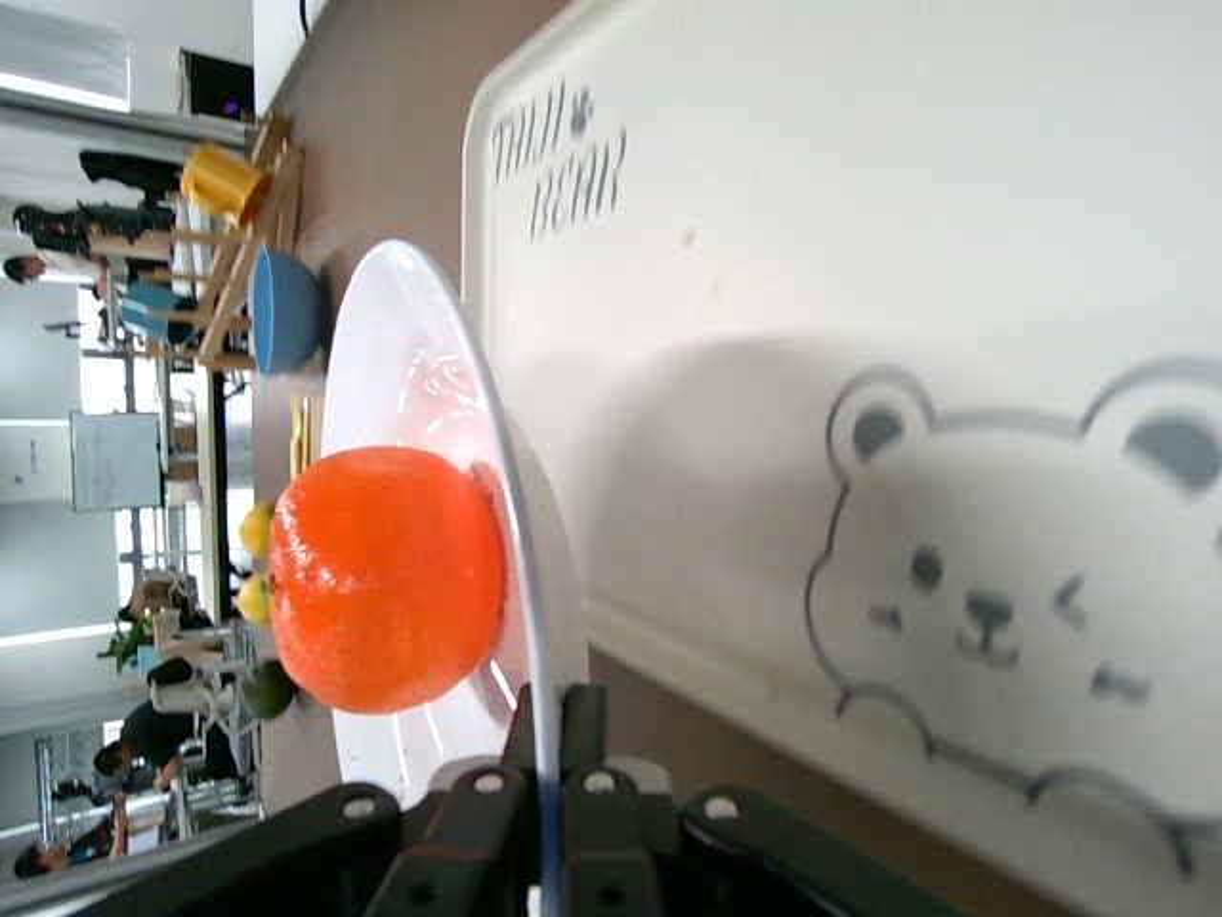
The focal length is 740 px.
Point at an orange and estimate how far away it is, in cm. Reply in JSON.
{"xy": [388, 562], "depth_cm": 17.7}
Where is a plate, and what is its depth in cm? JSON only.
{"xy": [409, 383], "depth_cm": 23.2}
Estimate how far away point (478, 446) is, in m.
0.212
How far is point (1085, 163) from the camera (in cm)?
15.5
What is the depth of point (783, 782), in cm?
23.7
